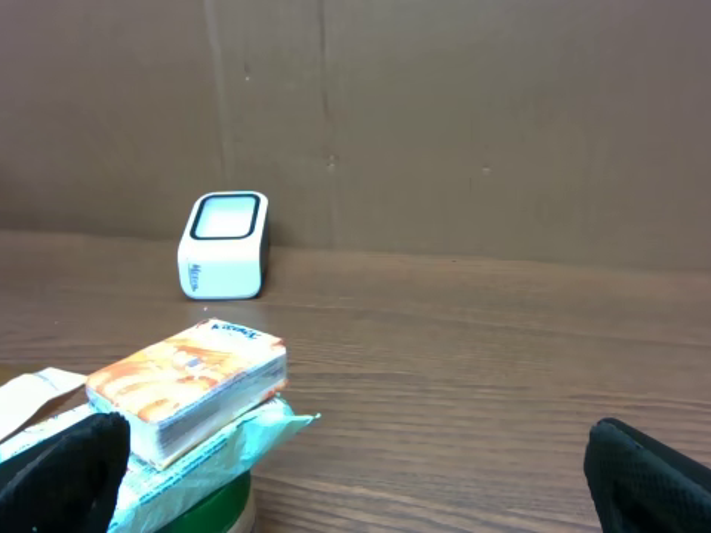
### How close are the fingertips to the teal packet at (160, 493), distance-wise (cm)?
I'd put it at 12.9 centimetres.

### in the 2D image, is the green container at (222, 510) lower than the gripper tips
Yes.

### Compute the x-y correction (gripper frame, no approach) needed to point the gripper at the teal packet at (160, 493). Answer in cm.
Move the gripper 7.7 centimetres left and 8.6 centimetres down.

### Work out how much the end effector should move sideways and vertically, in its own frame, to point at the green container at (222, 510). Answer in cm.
Move 6.2 centimetres left and 11.9 centimetres down.

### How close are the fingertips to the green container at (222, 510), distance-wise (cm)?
I'd put it at 15.5 centimetres.

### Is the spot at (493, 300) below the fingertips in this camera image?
No.

